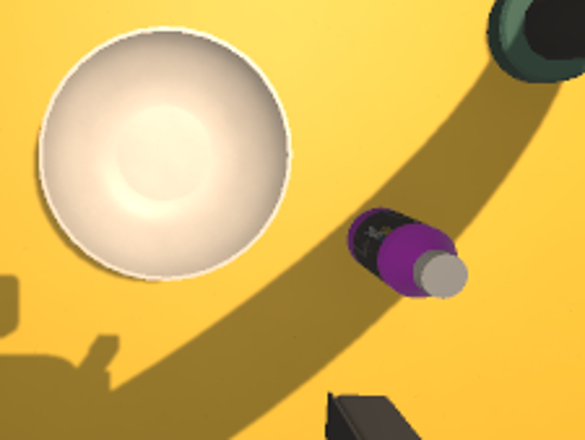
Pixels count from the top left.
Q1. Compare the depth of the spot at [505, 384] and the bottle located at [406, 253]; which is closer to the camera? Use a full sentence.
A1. Comparing the spot at [505, 384] and the bottle located at [406, 253], the smaller distance from the camera belongs to the bottle located at [406, 253].

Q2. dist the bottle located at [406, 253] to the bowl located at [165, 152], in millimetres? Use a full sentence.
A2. The real-world distance between the bottle located at [406, 253] and the bowl located at [165, 152] is approximately 195 millimeters.

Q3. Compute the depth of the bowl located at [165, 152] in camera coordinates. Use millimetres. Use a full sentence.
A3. By my estimate, the bowl located at [165, 152] is 453 millimeters from the camera.

